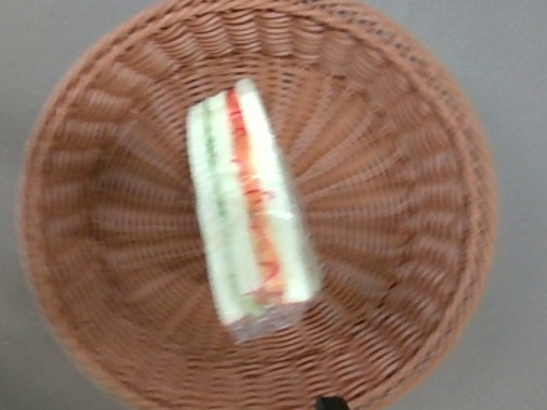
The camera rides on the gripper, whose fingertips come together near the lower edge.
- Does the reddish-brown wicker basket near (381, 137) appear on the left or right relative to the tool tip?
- right
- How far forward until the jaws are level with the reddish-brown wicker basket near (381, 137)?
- 21.9 centimetres
